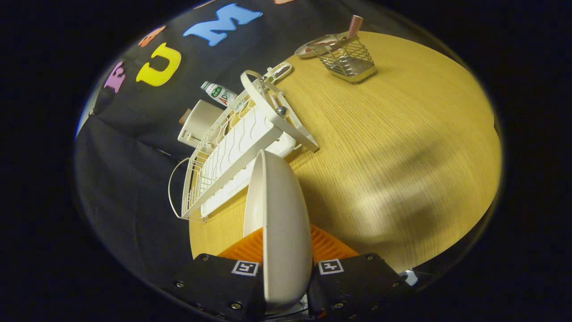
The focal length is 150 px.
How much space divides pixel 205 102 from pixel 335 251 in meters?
0.644

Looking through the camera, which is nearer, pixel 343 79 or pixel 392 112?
pixel 392 112

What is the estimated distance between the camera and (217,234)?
0.926ft

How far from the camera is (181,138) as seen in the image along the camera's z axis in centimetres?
39.1

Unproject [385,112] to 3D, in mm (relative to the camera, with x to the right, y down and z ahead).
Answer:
(133, -87, 159)

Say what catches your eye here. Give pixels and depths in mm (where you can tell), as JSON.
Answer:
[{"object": "white dish rack", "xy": [232, 151]}, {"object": "wire basket", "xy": [346, 58]}, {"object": "white plate", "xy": [279, 214]}, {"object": "wooden table", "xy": [402, 147], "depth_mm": 133}, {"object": "white cup-like container", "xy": [198, 120], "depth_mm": 380}, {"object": "pink-handled spoon", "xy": [354, 25]}]

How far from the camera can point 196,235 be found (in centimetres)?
37.0

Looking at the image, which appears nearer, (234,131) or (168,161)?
(234,131)

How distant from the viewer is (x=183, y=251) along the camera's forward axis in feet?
1.752

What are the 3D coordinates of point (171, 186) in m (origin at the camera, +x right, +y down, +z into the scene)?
(-0.834, 0.161, 0.770)

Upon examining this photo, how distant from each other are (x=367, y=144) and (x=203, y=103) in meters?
0.582

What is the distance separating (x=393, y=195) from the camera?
124 mm

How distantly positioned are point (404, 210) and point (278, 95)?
1.130 feet

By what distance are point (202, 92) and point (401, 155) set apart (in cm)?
86.4

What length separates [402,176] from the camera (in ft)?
0.406

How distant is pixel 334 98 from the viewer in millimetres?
224

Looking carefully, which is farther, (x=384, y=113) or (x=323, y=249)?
(x=384, y=113)

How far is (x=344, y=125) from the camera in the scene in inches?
7.58
